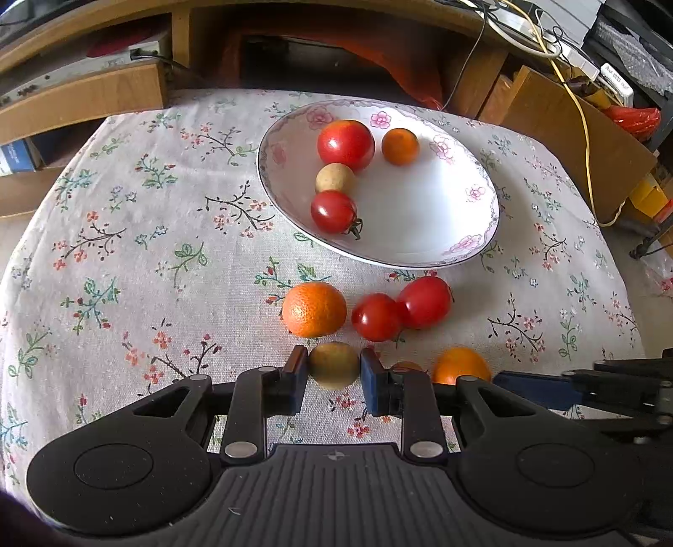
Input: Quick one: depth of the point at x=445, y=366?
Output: 6.4 inches.
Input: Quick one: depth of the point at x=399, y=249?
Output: 8.3 inches.
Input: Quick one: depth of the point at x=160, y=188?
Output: 8.2 inches.
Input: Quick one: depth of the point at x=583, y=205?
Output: 11.5 inches.
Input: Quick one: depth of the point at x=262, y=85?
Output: 13.4 inches.
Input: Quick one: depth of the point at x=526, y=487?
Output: 1.7 inches.
